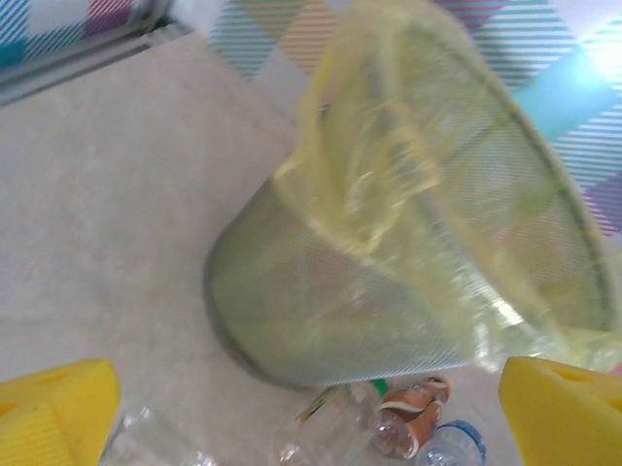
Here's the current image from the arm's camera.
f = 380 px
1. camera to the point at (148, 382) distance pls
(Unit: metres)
0.325 m
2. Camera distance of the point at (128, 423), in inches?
11.9 in
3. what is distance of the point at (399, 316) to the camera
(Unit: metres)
0.228 m
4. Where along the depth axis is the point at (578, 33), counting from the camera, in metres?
0.414 m
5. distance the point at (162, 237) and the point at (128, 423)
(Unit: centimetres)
17.4 cm
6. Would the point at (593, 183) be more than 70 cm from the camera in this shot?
no
